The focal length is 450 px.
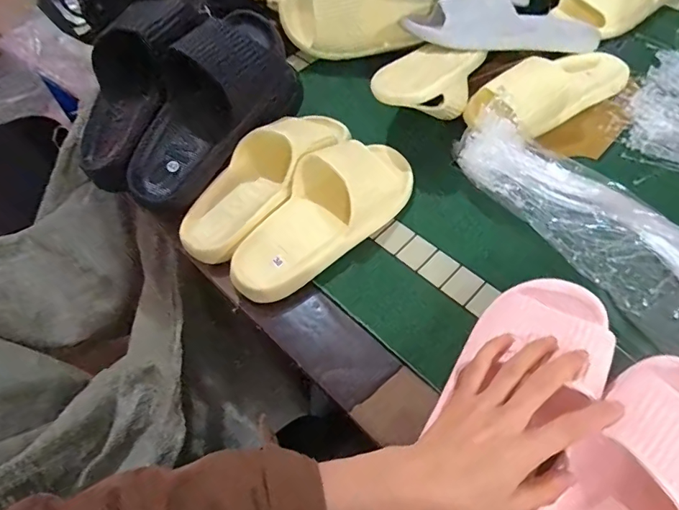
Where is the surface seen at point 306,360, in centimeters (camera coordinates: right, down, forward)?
(-3.2, 10.2, 43.7)

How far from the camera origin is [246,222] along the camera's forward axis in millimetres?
500

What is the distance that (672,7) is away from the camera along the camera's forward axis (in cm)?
72.2

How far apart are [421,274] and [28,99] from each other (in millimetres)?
2406

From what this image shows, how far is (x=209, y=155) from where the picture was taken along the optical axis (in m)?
0.524

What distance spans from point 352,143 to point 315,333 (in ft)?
0.759

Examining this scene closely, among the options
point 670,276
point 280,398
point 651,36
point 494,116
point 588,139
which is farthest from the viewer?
point 280,398

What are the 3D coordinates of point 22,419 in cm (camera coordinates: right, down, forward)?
(-41.4, 21.5, 60.0)

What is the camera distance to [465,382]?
364 millimetres

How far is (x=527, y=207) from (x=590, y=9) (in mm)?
427

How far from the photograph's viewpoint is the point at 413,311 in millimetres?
464

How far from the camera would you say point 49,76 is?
814mm

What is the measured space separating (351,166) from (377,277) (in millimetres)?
129

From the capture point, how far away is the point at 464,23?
2.060 feet

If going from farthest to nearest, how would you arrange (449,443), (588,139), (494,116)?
(588,139) > (494,116) > (449,443)

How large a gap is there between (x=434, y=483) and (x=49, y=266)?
0.741 meters

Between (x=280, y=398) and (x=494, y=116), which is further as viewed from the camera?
(x=280, y=398)

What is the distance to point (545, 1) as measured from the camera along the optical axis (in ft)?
2.392

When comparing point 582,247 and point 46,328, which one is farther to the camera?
point 46,328

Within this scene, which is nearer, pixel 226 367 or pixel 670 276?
pixel 670 276

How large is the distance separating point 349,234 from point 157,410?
342mm

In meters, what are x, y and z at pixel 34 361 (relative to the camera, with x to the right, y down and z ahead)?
(-0.459, 0.160, 0.691)

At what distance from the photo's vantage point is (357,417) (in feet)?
1.342
